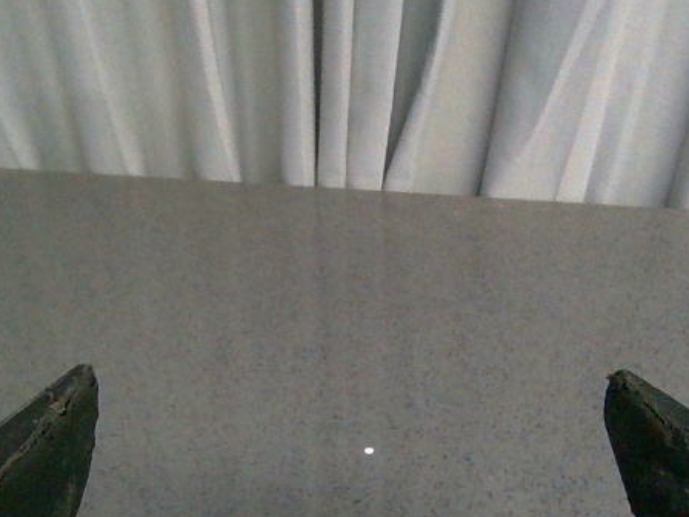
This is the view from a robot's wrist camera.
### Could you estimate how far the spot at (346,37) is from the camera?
Somewhere near 563 millimetres.

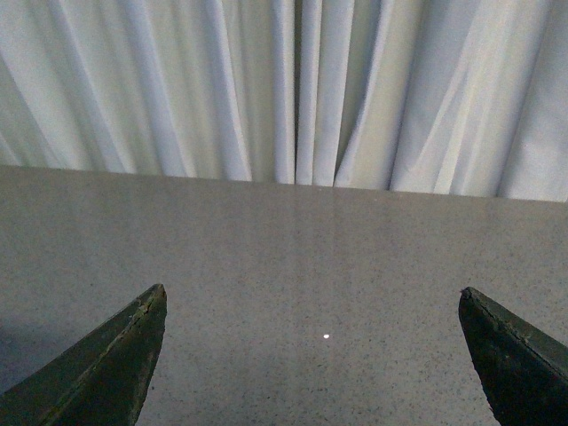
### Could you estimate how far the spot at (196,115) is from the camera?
Somewhere near 666 millimetres.

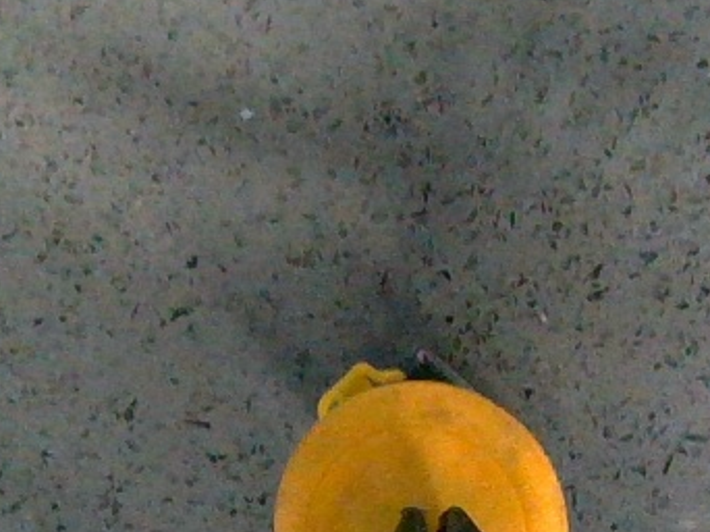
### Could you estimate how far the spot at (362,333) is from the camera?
Somewhere near 169 millimetres.

